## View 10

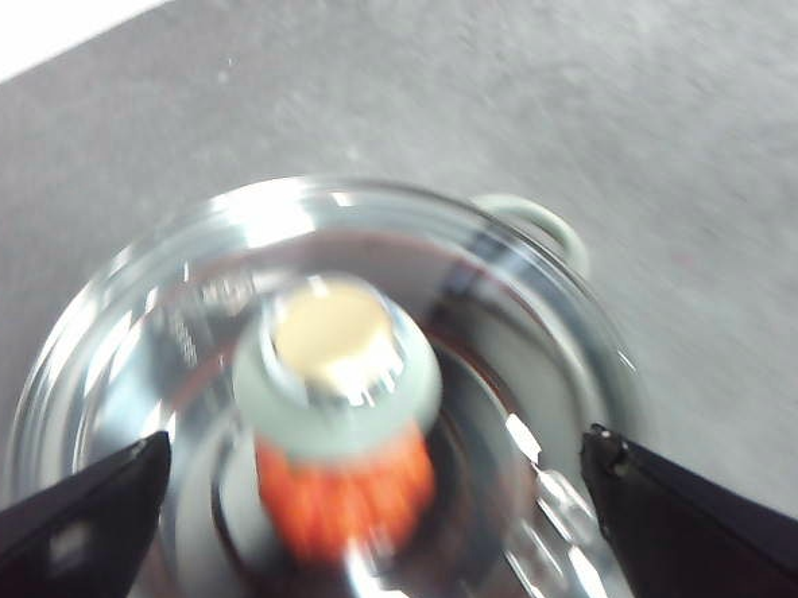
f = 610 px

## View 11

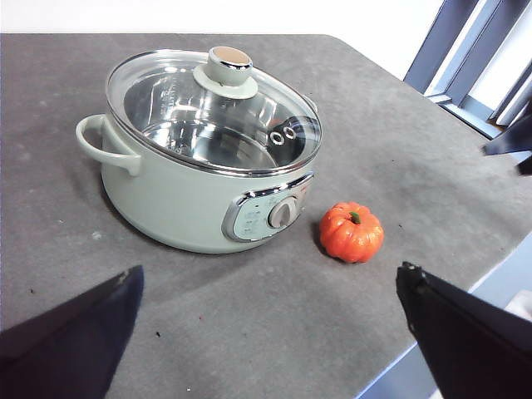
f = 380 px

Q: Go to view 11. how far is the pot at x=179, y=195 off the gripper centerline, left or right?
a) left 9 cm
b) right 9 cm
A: a
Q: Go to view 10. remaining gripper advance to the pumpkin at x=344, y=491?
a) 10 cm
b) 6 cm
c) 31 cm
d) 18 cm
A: a
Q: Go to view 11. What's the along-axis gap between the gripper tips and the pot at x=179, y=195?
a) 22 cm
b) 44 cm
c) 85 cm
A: a
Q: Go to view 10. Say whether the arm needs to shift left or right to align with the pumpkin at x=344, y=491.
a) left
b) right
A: a
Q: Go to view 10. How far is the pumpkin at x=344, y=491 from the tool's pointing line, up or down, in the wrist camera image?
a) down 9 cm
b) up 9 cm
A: a
